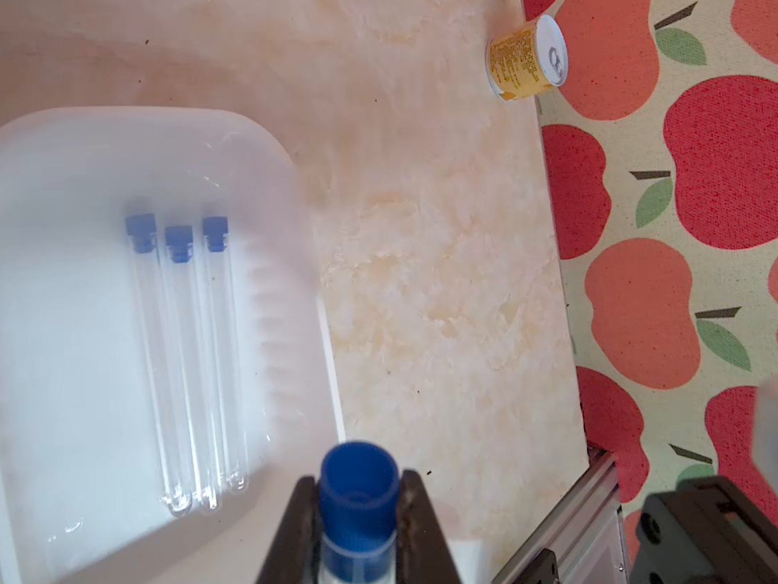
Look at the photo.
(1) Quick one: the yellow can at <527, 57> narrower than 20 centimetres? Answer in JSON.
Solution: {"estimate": true}
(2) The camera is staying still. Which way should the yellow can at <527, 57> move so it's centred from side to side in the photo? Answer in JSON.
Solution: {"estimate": "left"}
